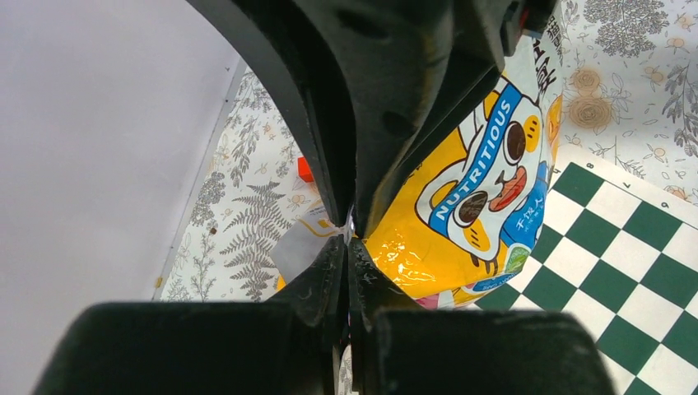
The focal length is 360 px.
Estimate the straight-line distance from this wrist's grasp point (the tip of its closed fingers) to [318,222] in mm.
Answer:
65

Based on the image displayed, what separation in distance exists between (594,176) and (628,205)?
0.136 ft

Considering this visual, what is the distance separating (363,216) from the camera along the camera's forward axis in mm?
125

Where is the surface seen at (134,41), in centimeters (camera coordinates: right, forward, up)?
(-24.8, 40.2, 18.3)

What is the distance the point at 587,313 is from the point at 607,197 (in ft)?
0.395

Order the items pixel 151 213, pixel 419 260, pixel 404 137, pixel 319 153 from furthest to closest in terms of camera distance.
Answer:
pixel 151 213
pixel 419 260
pixel 319 153
pixel 404 137

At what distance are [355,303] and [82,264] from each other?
428 millimetres

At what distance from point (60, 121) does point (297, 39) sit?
15.24 inches

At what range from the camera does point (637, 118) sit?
37.5cm

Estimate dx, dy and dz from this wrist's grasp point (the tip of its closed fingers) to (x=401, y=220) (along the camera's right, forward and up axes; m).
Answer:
(0.029, 0.036, 0.009)

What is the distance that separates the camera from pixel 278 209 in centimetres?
45.8

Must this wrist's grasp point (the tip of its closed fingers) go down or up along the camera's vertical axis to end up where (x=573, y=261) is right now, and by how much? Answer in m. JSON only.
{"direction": "down", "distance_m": 0.041}

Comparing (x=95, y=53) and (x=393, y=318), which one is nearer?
(x=393, y=318)

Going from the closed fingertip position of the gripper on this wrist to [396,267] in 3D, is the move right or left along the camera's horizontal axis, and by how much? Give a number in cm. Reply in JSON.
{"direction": "right", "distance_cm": 2.5}

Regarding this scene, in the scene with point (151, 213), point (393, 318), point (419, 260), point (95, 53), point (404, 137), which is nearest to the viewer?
point (393, 318)

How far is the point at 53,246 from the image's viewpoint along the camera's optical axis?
1.167 ft

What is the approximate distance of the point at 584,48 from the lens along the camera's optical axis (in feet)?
1.353

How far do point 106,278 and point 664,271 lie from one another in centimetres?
59.2

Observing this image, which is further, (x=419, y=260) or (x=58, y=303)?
(x=58, y=303)

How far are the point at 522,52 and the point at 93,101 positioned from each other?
40.8cm

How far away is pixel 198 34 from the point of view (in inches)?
19.22

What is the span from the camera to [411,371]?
3.0 cm

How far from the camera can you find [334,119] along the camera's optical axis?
0.098 meters

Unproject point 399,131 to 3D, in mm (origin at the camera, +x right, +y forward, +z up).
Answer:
(11, 77, 15)

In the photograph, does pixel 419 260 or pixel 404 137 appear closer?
pixel 404 137

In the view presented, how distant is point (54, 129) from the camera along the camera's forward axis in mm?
340

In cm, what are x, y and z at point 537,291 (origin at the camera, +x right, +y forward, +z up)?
(18.7, 35.2, -9.1)
